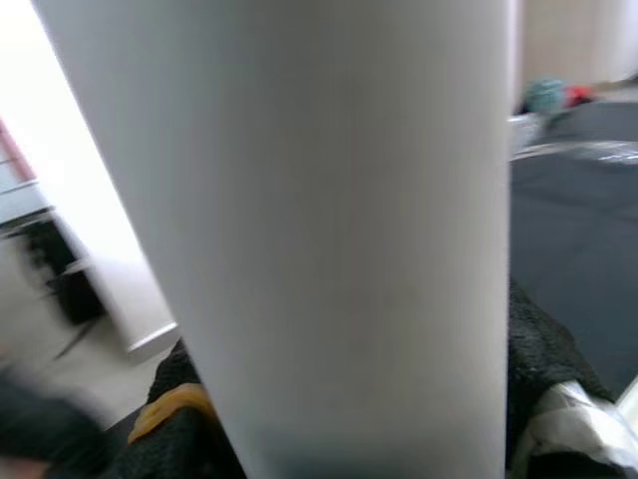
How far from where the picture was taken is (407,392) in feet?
0.200

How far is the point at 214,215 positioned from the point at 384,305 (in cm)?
2.5

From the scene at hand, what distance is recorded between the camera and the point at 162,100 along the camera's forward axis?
47 millimetres

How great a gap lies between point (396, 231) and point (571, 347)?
0.044 meters

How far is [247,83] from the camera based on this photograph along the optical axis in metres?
0.046

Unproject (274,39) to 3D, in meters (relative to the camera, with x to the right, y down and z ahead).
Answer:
(-0.005, -0.021, 0.044)

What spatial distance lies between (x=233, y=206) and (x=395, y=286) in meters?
0.023

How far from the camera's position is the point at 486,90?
5.1cm

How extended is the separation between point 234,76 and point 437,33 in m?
0.024

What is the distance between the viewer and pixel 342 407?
0.062 metres

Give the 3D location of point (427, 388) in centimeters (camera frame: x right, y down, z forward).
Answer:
(1.6, 2.4, 6.1)

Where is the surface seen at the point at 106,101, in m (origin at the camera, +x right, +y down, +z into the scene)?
(-0.028, -0.017, 0.051)

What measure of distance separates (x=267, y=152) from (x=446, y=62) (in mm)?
23

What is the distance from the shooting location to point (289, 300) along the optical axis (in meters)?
0.053

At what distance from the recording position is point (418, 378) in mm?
60

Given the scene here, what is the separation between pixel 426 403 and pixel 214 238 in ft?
0.135

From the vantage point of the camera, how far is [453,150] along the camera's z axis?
0.050 metres

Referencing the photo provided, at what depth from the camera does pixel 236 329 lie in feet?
0.189
